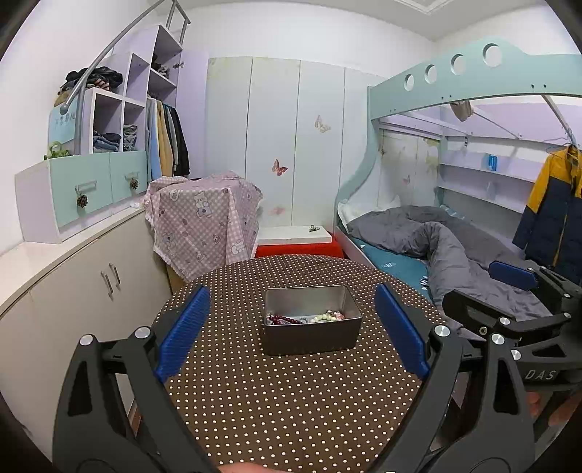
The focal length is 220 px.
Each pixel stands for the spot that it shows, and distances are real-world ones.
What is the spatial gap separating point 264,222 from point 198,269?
0.84m

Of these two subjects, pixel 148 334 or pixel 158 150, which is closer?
pixel 148 334

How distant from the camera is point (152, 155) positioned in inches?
42.47

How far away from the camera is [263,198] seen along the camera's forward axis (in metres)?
1.82

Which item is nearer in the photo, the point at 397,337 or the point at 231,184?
the point at 397,337

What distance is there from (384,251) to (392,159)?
38.44 inches

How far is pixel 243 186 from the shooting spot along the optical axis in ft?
4.61

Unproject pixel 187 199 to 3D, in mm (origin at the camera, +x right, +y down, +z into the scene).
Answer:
(-526, -128, 1042)

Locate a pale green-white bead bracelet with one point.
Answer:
(327, 316)

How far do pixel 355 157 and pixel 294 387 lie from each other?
1832 millimetres

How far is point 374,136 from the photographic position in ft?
5.72

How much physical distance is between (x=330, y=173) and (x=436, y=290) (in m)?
1.29

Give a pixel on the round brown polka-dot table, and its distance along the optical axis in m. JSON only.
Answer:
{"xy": [291, 400], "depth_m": 0.219}

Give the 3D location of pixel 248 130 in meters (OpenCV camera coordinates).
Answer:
(-0.341, -0.740, 1.639)

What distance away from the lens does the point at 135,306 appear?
2.586ft

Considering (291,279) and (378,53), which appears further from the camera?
(378,53)

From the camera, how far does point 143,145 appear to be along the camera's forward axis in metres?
1.04

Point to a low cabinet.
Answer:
(73, 284)

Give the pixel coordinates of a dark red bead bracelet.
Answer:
[280, 320]

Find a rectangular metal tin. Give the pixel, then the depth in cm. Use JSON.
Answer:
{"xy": [312, 336], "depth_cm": 28.7}

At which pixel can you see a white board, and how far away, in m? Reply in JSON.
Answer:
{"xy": [288, 234], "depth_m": 1.718}

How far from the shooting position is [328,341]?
0.29 meters

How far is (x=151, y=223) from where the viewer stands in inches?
38.64
